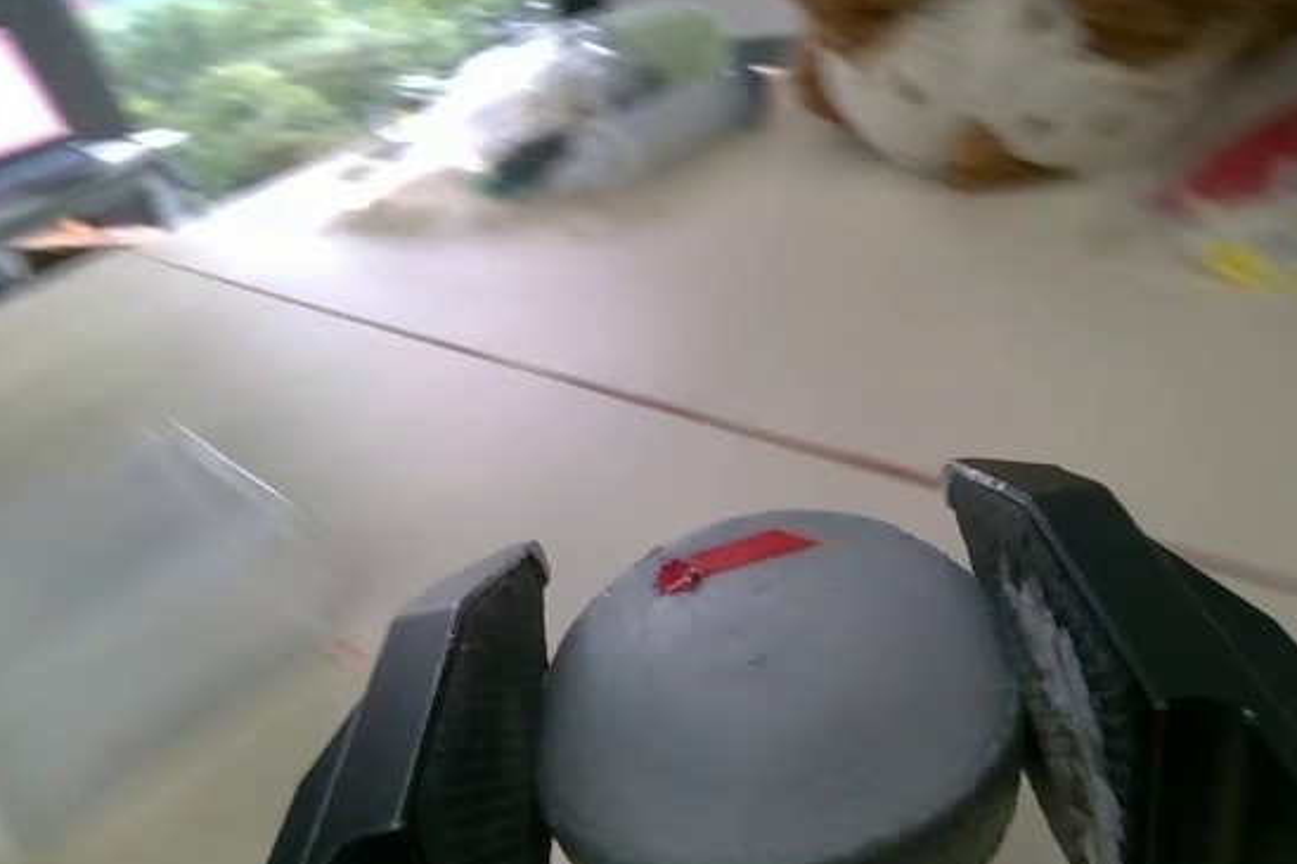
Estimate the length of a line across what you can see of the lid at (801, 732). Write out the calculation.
Physical span ≈ 4.2 cm
Opposite edges: (539, 757), (1020, 712)
Span in the image = √((1020 − 539)² + (757 − 712)²) = 483 px
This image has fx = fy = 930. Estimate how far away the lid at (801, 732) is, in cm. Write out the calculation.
Distance from the camera = focal length × physical span / span in the image = 930 × 4.2 / 483 = 8.1 cm
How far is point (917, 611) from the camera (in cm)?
8.5
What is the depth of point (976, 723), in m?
0.076
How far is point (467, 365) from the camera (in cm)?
36.0
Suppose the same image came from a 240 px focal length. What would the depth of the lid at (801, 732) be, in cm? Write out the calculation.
Distance from the camera = focal length × physical span / span in the image = 240 × 4.2 / 483 = 2.1 cm
